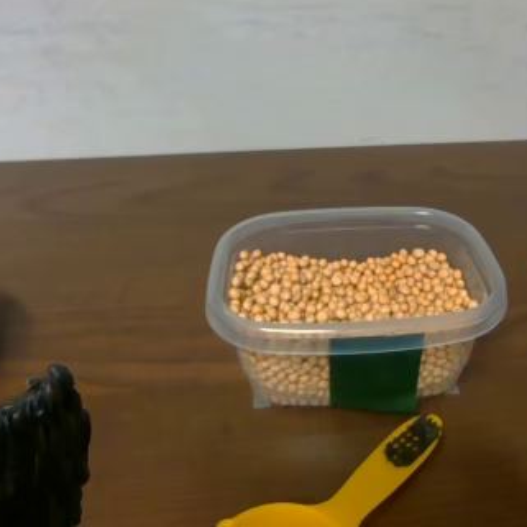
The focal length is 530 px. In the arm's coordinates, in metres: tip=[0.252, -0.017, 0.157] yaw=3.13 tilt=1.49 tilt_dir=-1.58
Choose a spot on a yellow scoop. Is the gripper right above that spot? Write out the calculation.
Yellow scoop: pixel (391, 463)
Going straight down, the gripper lands: below the image
Offset right in the image ≈ 0.024 m
Offset up in the image ≈ 0.104 m
Image right, in the arm's axes = (cos(yaw), sin(yaw)) = (cos(3.13), sin(3.13)) = (-1.000, 0.012)
Image up, in the arm's axes = (-sin(yaw), cos(yaw)) = (-0.012, -1.000)
Move = offset right × image right + offset up × image up = 0.024 × (-1.000, 0.012) + 0.104 × (-0.012, -1.000) = (-0.025, -0.104) m
Goal = tip + move = (0.252, -0.017) + (-0.025, -0.104) = (0.227, -0.121) m
Length of the move = √((-0.025)² + (-0.104)²) = 0.107 m
Lined up (within 0.02 m)? 0.107 ≥ 0.02, so no
